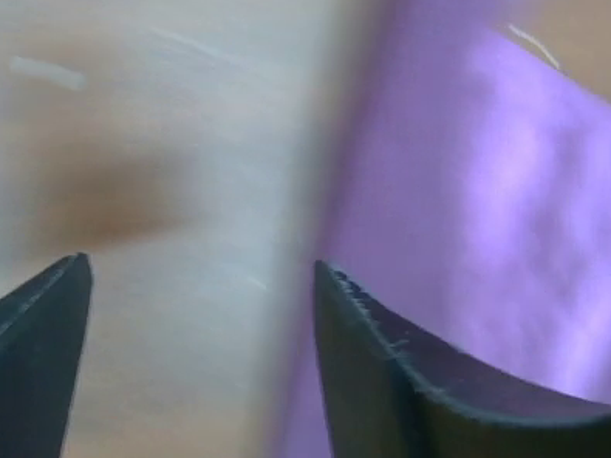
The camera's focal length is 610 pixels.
[request] How far to the side of the end effector does the plain plum-purple cloth napkin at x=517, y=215 lie?
1: 129 mm to the right
2: 129 mm to the left
[reply] 1
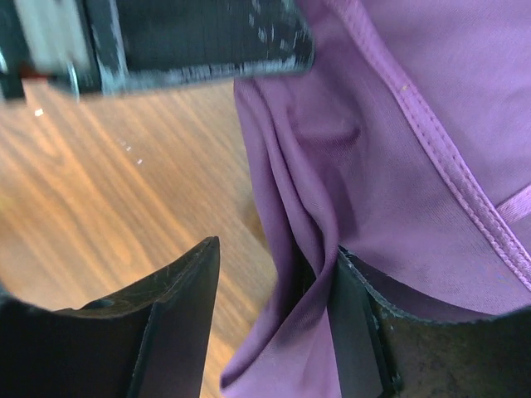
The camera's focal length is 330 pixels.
[request] How far to the side of the end effector does the cloth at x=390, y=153 lie?
1: 47 mm to the right
2: 47 mm to the left
[reply] 1
